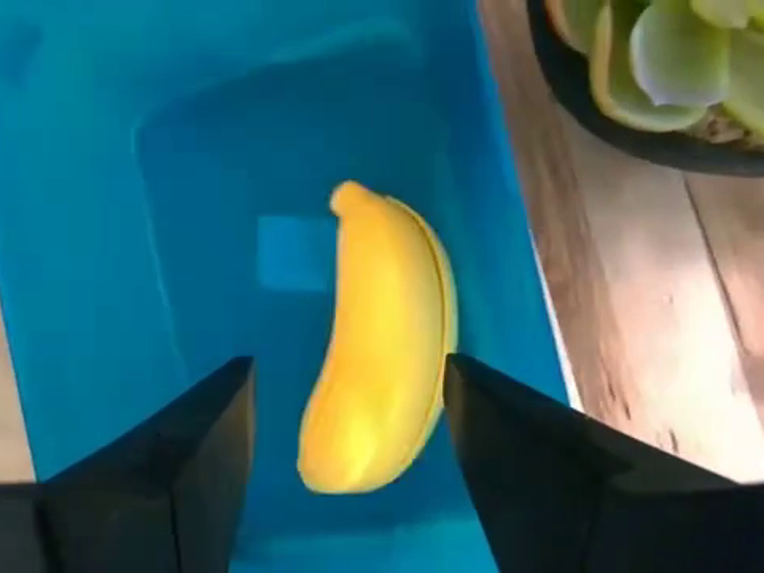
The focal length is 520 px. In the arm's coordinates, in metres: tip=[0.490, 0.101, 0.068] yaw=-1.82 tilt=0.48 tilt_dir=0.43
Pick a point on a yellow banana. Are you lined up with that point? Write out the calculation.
Yellow banana: at (381, 343)
Spot straight below the gripper: (384, 359)
Error right in the image ≈ -0.001 m
Error up in the image ≈ 0.004 m
Image right, in the arm's axes = (cos(yaw), sin(yaw)) = (cos(-1.82), sin(-1.82)) = (-0.247, -0.969)
Image up, in the arm's axes = (-sin(yaw), cos(yaw)) = (0.969, -0.247)
Move = error right × image right + error up × image up = -0.001 × (-0.247, -0.969) + 0.004 × (0.969, -0.247) = (0.004, 0.000) m
New position = tip + move = (0.490, 0.101) + (0.004, 0.000) = (0.494, 0.101) m
Distance to move = √(0.004² + 0.000²) = 0.004 m
Lined up (within 0.02 m)? 0.004 < 0.02, so yes
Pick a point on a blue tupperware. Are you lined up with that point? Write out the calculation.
Blue tupperware: at (75, 239)
Spot straight below the gripper: (384, 359)
Error right in the image ≈ -0.093 m
Error up in the image ≈ 0.034 m
Image right, in the arm's axes = (cos(yaw), sin(yaw)) = (cos(-1.82), sin(-1.82)) = (-0.247, -0.969)
Image up, in the arm's axes = (-sin(yaw), cos(yaw)) = (0.969, -0.247)
Move = error right × image right + error up × image up = -0.093 × (-0.247, -0.969) + 0.034 × (0.969, -0.247) = (0.056, 0.082) m
New position = tip + move = (0.490, 0.101) + (0.056, 0.082) = (0.546, 0.183) m
Distance to move = √(0.056² + 0.082²) = 0.099 m
Lined up (within 0.02 m)? 0.099 ≥ 0.02, so no
